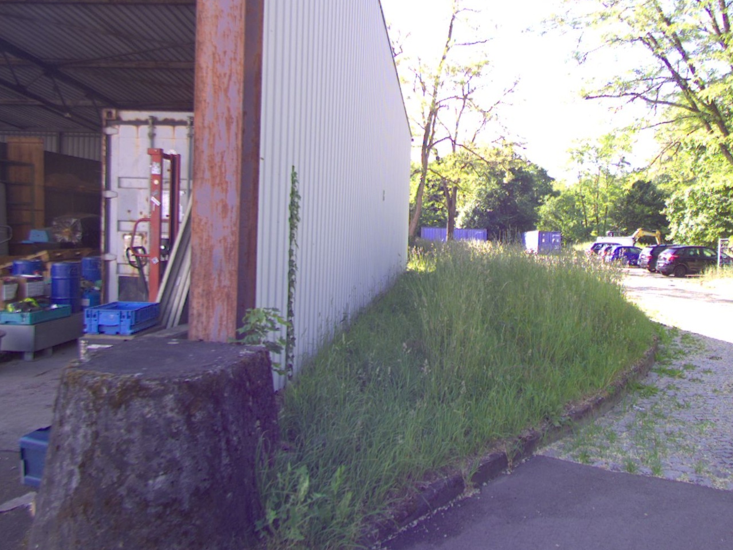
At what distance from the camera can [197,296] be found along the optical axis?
3.57m

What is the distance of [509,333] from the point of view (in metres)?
6.61

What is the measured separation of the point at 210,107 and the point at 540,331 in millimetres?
4154

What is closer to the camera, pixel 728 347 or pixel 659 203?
pixel 728 347

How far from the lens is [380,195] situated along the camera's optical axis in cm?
1028

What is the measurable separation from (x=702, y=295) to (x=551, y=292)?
43.0 ft

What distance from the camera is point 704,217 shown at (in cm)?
4688

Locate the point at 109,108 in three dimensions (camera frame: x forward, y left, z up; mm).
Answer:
(6693, 2923, 1835)

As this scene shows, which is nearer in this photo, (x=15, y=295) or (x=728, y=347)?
(x=15, y=295)

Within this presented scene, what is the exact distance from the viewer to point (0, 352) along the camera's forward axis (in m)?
5.84

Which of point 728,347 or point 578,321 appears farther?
point 728,347

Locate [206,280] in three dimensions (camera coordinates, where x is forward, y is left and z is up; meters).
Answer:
(3.58, 0.97, -0.03)

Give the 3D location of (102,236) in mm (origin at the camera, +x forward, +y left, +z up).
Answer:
(6794, 3004, 436)

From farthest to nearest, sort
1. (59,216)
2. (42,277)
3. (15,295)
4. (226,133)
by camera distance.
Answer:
(59,216) > (42,277) > (15,295) > (226,133)

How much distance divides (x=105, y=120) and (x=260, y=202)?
3.76m

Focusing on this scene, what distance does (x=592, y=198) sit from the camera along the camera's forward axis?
7189 centimetres

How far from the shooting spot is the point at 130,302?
399 centimetres

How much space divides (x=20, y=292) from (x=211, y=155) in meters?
3.96

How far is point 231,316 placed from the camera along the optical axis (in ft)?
12.3

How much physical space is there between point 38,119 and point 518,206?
211 feet

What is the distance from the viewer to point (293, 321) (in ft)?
16.2

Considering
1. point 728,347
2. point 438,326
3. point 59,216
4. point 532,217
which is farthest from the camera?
point 532,217

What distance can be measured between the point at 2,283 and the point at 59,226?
5637mm
